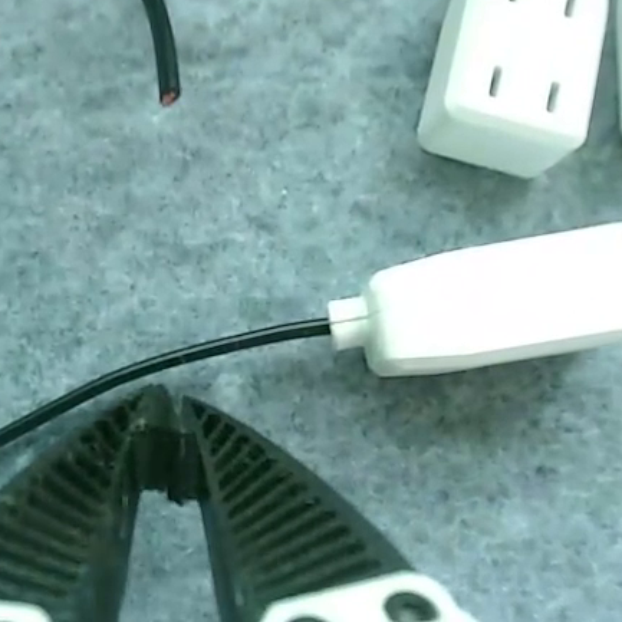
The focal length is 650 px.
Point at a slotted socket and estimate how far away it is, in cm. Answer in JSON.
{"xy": [517, 49], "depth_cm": 13.2}
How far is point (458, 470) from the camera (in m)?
0.14
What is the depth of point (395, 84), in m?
0.15
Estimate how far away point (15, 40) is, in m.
0.16
